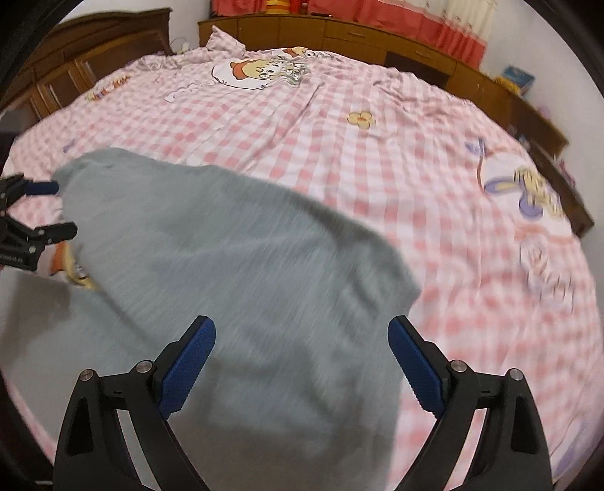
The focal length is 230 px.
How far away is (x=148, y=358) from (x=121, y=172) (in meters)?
0.311

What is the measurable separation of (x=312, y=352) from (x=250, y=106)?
40.6cm

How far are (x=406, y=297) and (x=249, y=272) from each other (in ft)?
0.448

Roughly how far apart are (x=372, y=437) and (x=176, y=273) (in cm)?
21.6

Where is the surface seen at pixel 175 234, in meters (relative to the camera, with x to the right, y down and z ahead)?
(-0.129, -0.020, 0.211)

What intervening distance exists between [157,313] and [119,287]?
0.056 m

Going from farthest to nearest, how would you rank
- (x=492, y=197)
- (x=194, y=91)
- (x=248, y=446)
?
(x=194, y=91) > (x=492, y=197) > (x=248, y=446)

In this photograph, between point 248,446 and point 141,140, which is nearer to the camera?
point 248,446

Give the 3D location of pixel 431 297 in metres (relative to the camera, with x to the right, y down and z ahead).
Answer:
(0.124, 0.042, 0.197)

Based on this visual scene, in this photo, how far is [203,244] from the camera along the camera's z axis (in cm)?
20.7

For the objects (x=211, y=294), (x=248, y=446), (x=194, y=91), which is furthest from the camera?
(x=194, y=91)

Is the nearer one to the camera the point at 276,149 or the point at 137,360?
the point at 137,360

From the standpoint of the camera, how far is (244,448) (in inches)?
4.66

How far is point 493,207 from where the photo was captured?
0.261 meters

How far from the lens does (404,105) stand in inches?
15.66

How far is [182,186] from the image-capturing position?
0.247 meters

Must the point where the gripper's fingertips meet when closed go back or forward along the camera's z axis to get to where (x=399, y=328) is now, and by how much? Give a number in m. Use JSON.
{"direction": "back", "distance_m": 0.033}

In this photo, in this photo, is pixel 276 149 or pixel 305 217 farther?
pixel 276 149

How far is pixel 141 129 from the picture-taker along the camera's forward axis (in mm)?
327

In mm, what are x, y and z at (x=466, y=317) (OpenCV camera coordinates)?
(167, 65, 187)

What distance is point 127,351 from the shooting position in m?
0.140

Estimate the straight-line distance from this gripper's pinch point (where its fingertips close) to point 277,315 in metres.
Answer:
0.050

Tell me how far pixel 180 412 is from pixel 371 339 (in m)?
0.158

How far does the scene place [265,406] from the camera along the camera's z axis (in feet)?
0.459

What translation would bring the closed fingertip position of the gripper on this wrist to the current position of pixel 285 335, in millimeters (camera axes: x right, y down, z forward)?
(-14, 24, 35)

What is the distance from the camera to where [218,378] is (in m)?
0.144

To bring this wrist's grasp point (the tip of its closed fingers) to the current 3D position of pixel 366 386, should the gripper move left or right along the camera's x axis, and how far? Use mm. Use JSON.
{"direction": "right", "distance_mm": 46}
